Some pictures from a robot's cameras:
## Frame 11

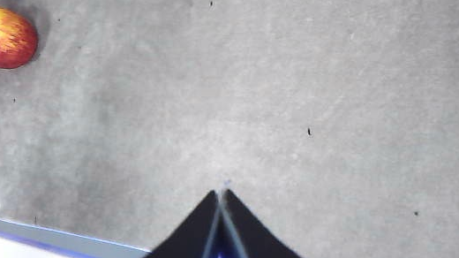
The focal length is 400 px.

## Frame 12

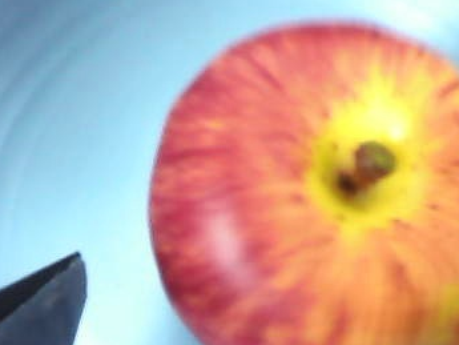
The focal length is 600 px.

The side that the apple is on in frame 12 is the right.
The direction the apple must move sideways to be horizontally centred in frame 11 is right.
